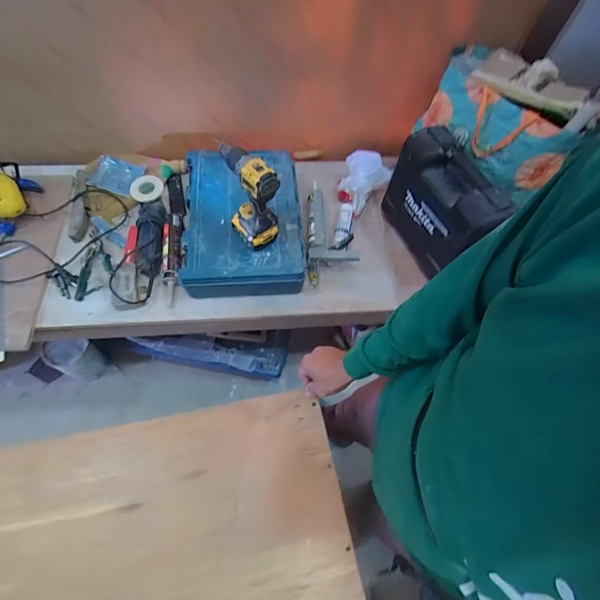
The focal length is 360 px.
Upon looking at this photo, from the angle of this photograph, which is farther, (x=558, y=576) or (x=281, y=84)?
(x=281, y=84)

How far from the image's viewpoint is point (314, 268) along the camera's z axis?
41.71 inches

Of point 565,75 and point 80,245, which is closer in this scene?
point 80,245

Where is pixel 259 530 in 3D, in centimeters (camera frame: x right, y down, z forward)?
(-6.9, 39.2, 60.4)

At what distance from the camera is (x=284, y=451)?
25.96 inches

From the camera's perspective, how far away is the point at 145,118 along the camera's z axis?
1.189 meters

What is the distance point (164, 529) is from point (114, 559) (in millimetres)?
84

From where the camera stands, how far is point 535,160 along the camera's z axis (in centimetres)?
90.6

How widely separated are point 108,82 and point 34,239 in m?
0.517

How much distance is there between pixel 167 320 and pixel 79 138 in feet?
2.434

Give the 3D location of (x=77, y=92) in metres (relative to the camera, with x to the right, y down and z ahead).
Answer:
(-0.673, -0.626, 1.089)

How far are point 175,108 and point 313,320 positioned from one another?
84.6cm

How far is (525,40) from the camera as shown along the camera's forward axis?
1248 mm

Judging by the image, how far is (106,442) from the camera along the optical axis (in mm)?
641

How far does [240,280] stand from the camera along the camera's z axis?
939 mm

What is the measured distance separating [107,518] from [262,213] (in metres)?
0.689

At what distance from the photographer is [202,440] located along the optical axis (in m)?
0.645

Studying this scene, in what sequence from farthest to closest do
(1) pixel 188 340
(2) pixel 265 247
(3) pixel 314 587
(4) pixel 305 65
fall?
(1) pixel 188 340 → (4) pixel 305 65 → (2) pixel 265 247 → (3) pixel 314 587

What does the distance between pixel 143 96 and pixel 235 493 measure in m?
1.168

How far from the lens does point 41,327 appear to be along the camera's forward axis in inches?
37.54

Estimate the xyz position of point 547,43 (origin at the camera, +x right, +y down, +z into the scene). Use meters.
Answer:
(0.872, -0.903, 1.283)

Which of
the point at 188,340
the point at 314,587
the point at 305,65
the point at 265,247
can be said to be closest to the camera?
the point at 314,587

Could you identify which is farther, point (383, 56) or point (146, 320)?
point (383, 56)
